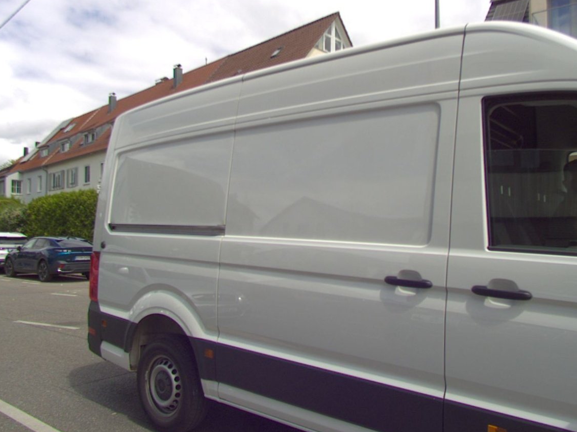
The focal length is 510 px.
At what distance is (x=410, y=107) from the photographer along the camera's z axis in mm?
2620

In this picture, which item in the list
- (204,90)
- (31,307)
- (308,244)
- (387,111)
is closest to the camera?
(387,111)

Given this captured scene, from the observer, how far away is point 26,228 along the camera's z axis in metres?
26.5

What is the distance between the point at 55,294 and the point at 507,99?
13.5 meters

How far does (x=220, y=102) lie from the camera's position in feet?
11.7

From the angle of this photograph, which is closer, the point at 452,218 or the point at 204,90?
the point at 452,218

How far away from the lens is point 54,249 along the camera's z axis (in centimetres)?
1650

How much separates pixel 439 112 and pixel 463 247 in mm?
659

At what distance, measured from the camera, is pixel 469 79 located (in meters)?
2.43

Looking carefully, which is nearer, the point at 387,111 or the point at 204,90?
the point at 387,111

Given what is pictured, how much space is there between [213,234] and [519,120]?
7.72ft

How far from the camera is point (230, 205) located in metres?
3.37

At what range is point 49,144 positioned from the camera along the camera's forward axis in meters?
49.1

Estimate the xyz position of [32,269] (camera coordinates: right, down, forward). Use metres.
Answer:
(-8.53, 1.75, 17.16)

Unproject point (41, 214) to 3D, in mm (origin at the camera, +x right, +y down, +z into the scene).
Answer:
(-12138, -49, 25241)

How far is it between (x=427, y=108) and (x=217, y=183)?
1.55 meters

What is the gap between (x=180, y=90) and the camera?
397 centimetres

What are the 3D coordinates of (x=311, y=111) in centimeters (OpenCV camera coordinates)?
(14, -60, 302)

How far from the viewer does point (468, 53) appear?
97.5 inches

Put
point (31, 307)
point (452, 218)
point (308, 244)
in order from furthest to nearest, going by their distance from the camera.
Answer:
point (31, 307)
point (308, 244)
point (452, 218)

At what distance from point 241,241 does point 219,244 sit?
203 millimetres

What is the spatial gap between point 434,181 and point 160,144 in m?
2.30
